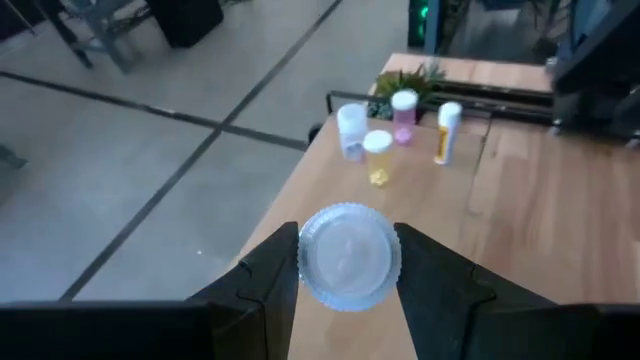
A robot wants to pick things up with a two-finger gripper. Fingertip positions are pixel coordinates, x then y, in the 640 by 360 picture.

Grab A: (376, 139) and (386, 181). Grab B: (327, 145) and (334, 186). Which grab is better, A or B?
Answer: A

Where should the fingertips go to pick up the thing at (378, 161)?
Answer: [[361, 164], [397, 158]]

